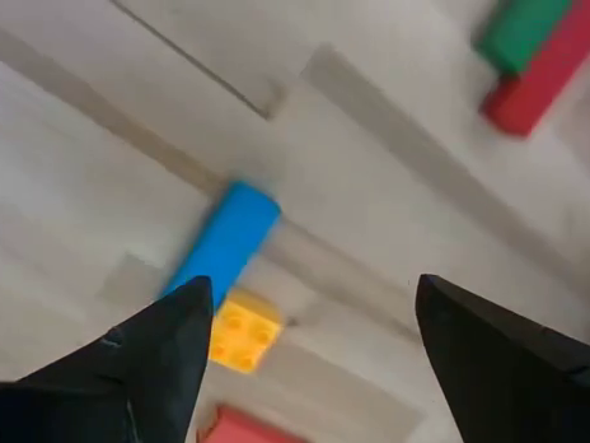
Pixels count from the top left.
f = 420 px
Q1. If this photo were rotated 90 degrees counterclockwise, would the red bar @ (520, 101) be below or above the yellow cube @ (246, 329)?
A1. above

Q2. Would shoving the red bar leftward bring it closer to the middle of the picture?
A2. yes

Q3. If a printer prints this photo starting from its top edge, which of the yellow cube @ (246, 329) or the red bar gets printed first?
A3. the red bar

